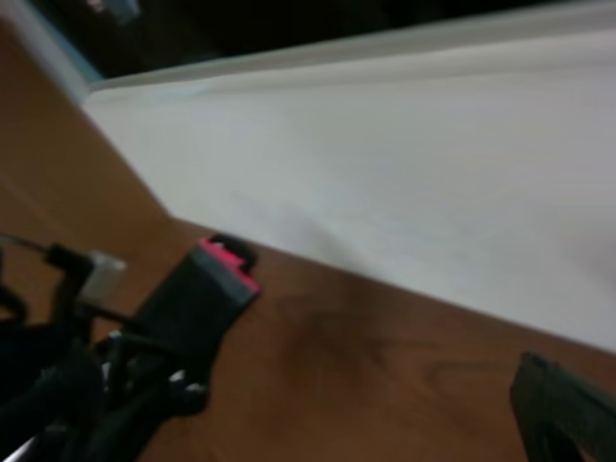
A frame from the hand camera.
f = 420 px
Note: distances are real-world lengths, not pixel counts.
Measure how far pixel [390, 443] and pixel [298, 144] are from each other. I'd say 38.8cm.
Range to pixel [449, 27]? Estimated at 35.6cm.
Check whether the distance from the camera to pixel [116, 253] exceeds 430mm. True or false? true
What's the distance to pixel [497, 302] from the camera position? Approximately 53.4cm.
